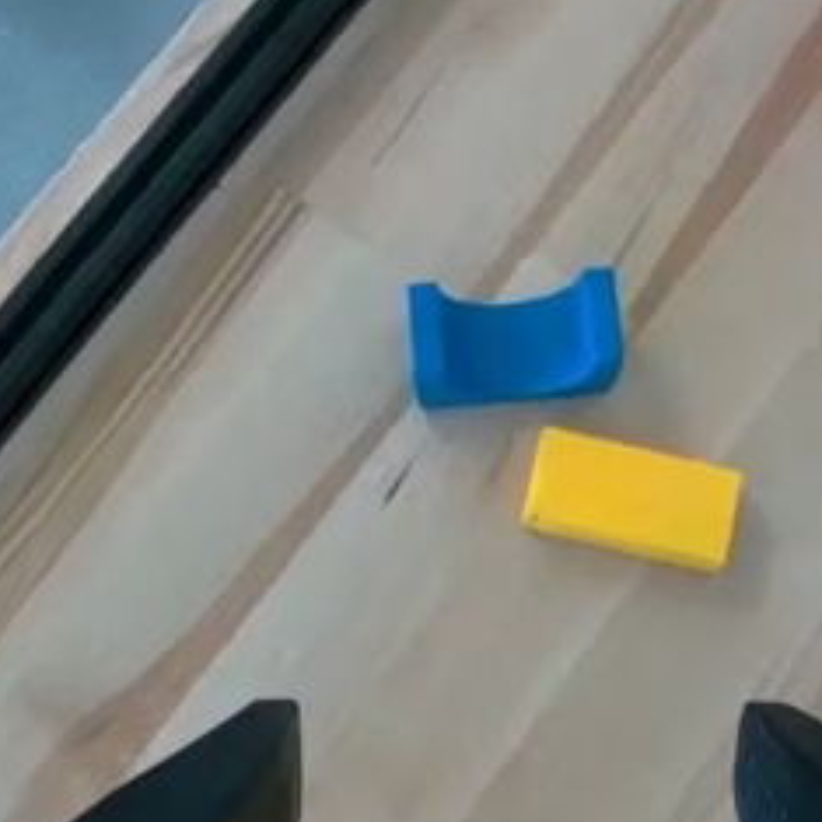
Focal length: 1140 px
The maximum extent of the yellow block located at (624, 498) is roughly 5.9 centimeters.
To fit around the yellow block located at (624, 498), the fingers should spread 3.0 centimeters.
